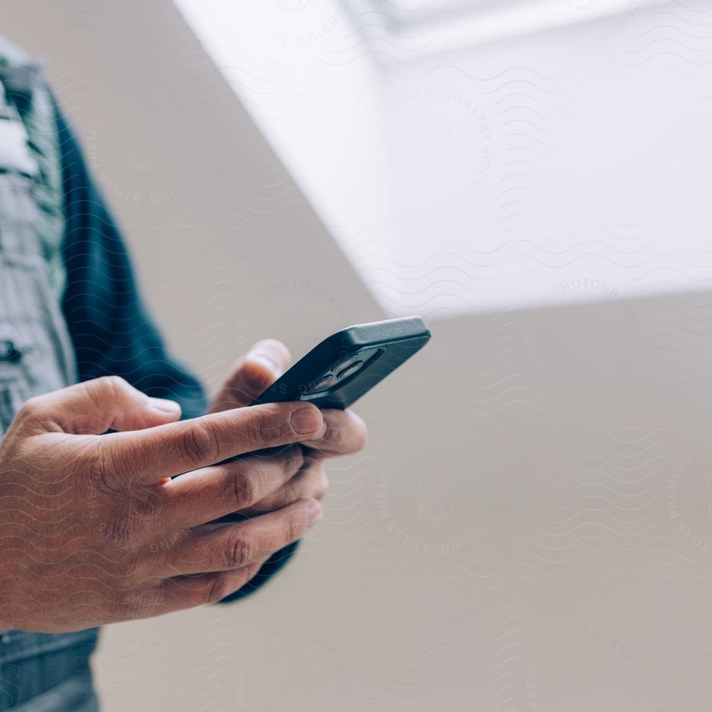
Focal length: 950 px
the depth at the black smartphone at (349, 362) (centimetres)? Approx. 43.6 centimetres
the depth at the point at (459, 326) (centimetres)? Approx. 57.7 centimetres
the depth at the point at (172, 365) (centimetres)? Approx. 64.9 centimetres
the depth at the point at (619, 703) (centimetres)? Approx. 56.4 centimetres
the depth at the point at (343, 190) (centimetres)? Approx. 57.9 centimetres
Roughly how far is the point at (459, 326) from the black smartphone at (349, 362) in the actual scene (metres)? Approx. 0.168 metres
